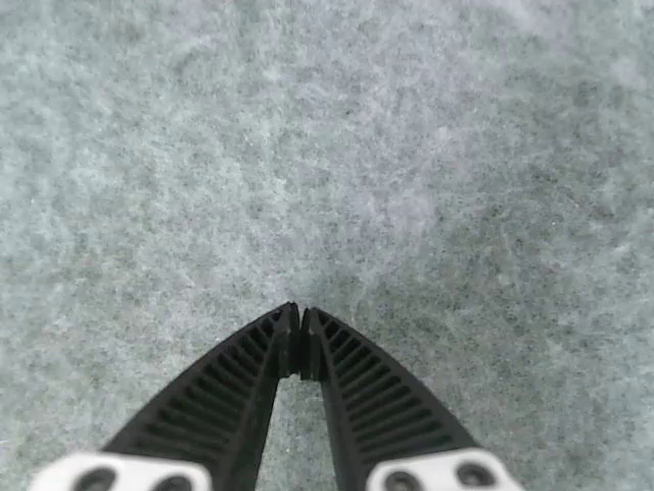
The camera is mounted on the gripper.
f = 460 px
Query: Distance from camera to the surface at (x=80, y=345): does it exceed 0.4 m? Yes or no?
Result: No.
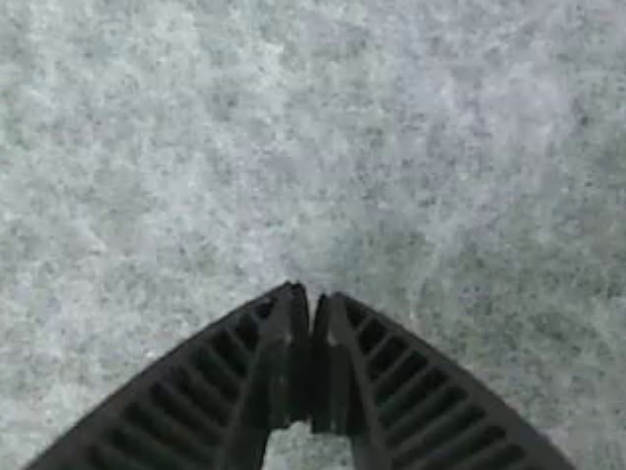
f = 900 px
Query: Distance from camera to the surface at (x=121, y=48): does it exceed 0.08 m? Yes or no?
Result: Yes.
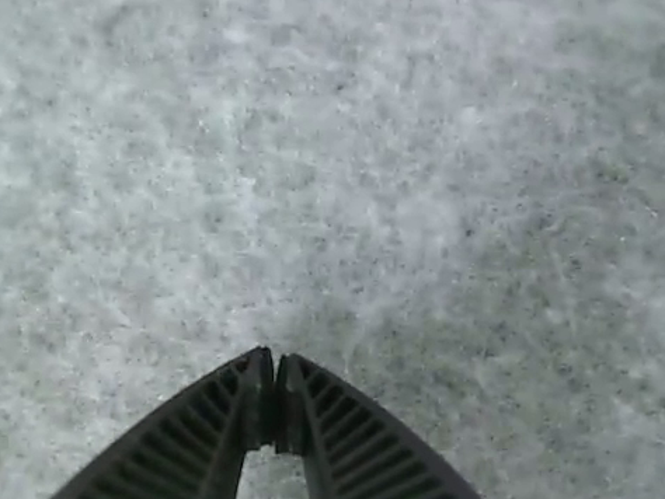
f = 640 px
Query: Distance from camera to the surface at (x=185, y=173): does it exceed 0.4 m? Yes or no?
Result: No.
